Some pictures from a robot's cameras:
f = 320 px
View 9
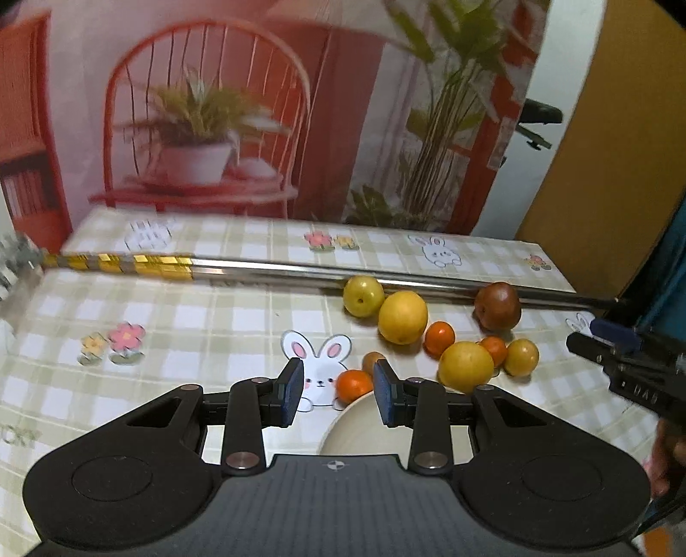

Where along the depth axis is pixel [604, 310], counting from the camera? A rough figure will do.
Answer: 53 cm
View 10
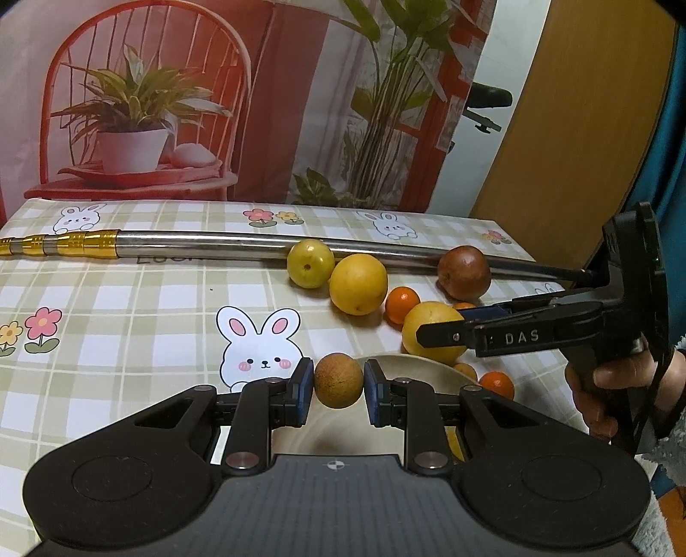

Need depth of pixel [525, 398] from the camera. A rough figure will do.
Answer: 27 cm
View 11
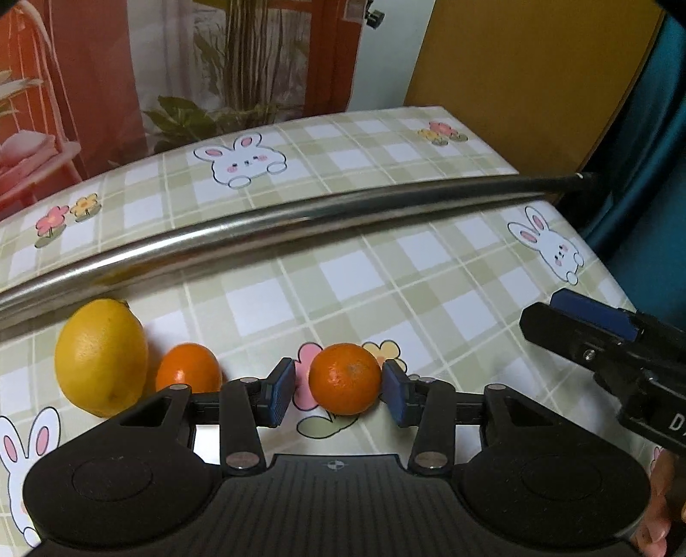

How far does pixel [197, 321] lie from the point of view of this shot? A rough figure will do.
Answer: 18 cm
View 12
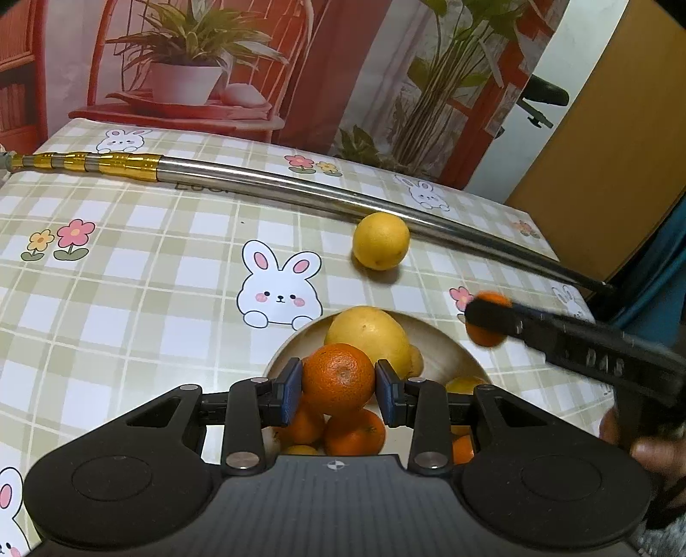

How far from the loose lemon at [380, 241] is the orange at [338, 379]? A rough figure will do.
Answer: 18 cm
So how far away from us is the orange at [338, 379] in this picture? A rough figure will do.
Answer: 13 cm
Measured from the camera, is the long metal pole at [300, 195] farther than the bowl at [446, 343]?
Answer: yes
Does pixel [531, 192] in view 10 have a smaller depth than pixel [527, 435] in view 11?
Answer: no
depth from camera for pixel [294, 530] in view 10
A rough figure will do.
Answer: 4 cm
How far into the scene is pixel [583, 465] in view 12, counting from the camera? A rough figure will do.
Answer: 5 cm
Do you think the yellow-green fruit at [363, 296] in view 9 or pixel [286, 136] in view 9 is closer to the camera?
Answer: the yellow-green fruit at [363, 296] in view 9
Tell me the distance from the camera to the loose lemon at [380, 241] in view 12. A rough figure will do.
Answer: 29 cm
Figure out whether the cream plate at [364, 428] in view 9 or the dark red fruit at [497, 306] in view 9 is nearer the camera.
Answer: the cream plate
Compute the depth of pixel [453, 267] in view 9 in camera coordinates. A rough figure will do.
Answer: 49 cm
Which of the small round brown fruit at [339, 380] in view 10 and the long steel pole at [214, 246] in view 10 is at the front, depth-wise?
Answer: the small round brown fruit
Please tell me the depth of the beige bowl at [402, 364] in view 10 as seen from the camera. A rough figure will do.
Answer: 24 cm
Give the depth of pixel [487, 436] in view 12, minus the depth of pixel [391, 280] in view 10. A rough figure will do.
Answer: -30 cm
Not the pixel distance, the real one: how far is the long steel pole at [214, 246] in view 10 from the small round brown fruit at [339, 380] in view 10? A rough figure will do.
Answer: 23 cm
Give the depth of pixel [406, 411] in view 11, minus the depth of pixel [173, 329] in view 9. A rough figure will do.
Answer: -20 cm
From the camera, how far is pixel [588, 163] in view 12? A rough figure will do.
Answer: 47 cm
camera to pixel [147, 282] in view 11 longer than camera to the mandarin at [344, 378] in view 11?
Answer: yes
